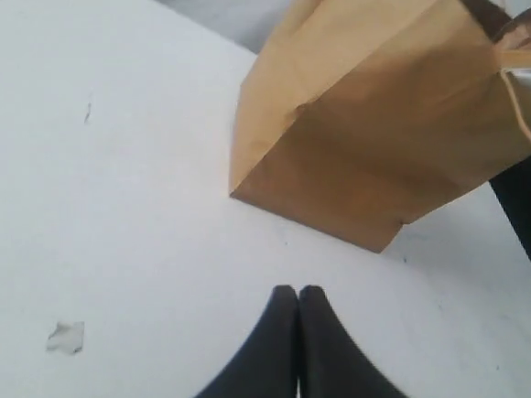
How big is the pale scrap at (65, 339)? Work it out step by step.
True size ~ 1.9 cm
Endpoints: (65, 322), (65, 353)
Apparent size = 353 - 322 = 31 px
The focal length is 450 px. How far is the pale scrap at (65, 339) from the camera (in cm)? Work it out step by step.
Depth = focal length * true size / apparent size = 450 * 1.9 / 31 = 27.6 cm
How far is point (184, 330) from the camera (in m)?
0.33
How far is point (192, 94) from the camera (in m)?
0.52
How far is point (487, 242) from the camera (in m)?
0.81
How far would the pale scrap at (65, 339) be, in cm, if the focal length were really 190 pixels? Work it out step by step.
Depth = focal length * true size / apparent size = 190 * 1.9 / 31 = 11.6 cm
